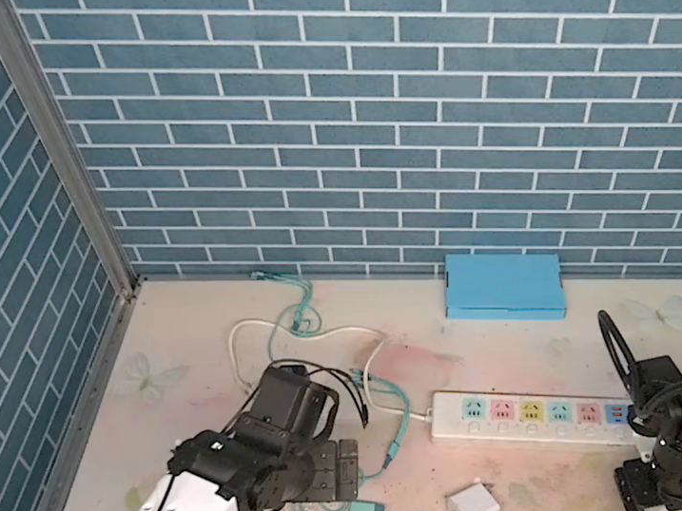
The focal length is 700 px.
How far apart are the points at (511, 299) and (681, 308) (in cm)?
29.6
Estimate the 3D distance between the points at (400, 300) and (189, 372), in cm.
36.9
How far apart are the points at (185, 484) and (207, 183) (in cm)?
69.9
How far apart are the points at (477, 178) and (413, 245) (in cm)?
18.1
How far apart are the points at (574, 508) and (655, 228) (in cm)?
52.2
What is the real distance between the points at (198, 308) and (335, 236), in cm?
26.6
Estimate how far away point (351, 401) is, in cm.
68.7
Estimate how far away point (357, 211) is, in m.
1.175
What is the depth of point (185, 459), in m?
0.572
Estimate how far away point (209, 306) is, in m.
1.205
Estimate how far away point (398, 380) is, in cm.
109.9
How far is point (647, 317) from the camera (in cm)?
119.6
